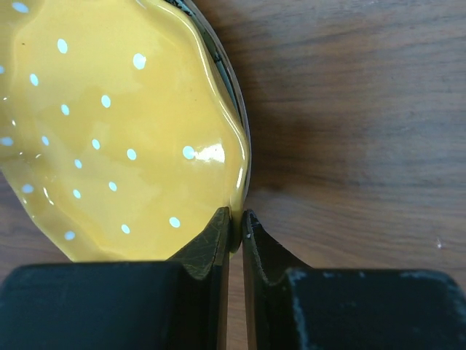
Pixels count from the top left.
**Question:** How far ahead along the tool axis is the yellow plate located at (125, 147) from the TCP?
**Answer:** Roughly 4.0 centimetres.

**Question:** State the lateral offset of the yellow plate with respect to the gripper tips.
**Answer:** 6.5 centimetres left.

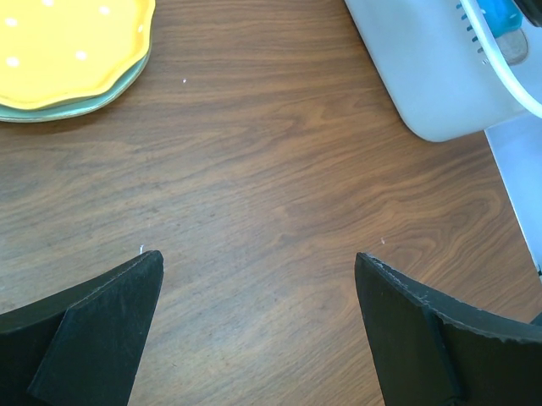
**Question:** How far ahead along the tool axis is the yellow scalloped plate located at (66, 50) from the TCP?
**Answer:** Roughly 18.3 centimetres.

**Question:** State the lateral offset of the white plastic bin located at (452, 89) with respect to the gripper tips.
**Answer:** 19.7 centimetres right.

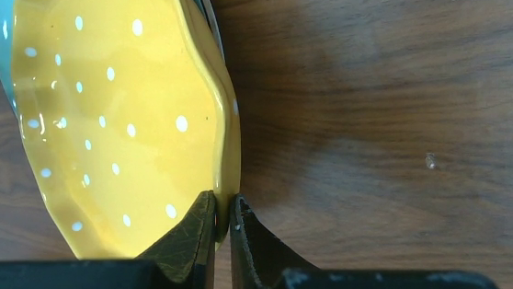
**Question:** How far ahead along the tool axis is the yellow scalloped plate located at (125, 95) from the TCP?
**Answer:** Roughly 7.0 centimetres.

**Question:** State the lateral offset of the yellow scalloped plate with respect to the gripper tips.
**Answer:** 5.4 centimetres left.

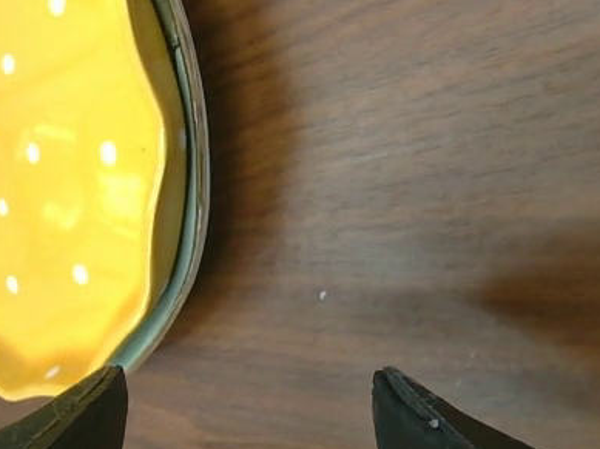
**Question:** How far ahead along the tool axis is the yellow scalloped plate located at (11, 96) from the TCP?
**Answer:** Roughly 12.0 centimetres.

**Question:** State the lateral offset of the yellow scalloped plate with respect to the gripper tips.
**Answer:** 8.7 centimetres left.

